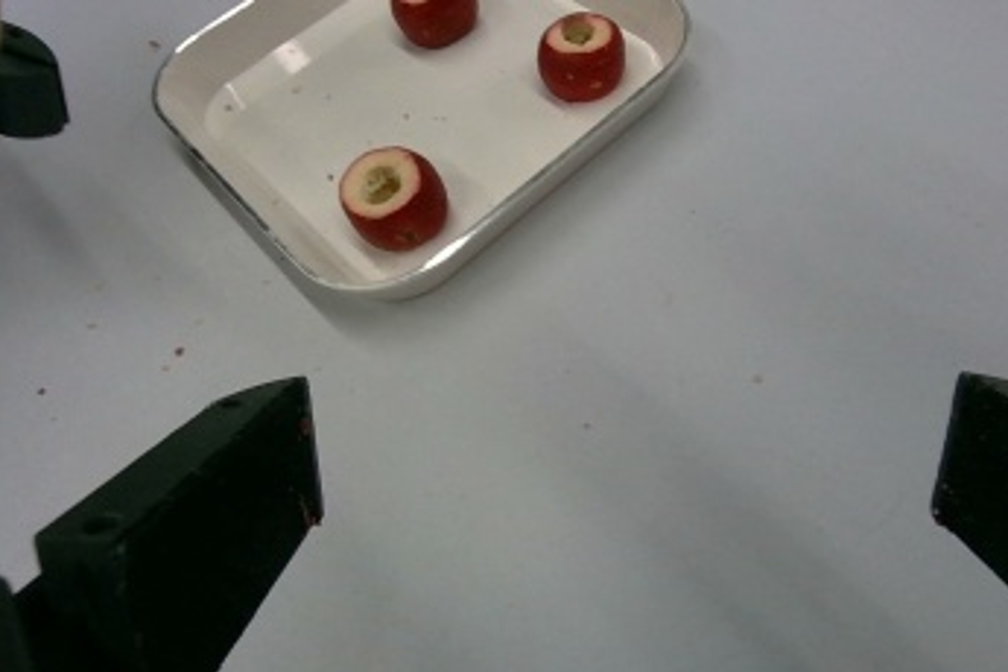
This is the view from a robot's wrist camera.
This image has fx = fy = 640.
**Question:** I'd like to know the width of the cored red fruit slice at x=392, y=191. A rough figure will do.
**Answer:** Around 3cm across.

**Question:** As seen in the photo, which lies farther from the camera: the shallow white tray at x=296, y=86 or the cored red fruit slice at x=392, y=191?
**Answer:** The shallow white tray is further away.

